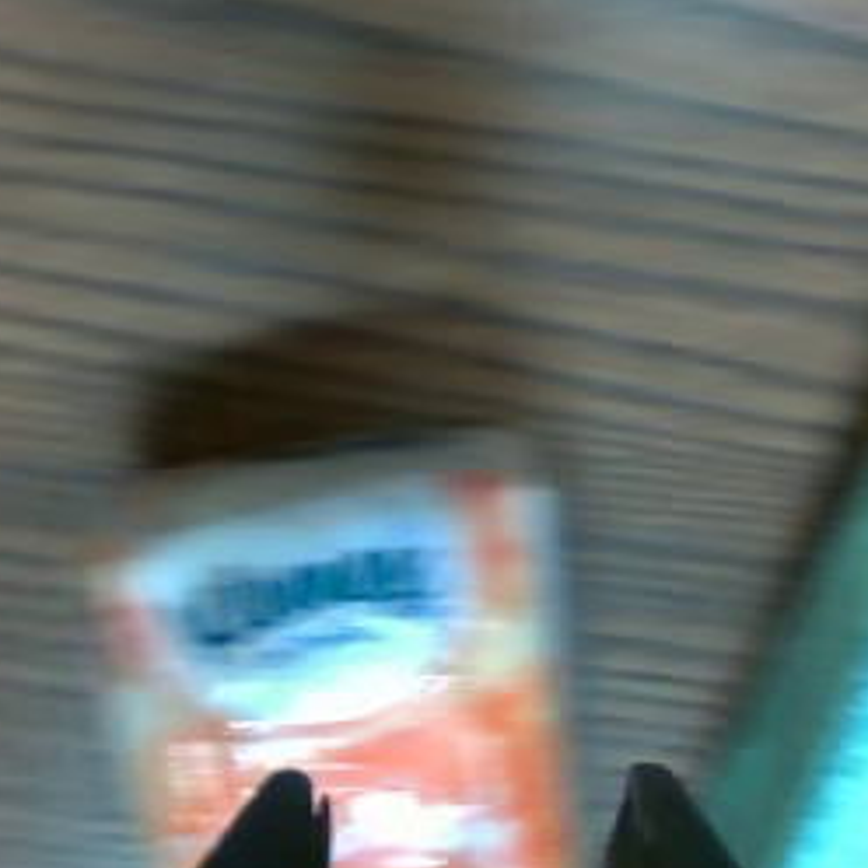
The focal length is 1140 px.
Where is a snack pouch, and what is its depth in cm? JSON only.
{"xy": [327, 586], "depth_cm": 12.5}
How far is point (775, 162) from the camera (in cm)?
13.9
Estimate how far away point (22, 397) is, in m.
0.146
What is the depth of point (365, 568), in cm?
12.5
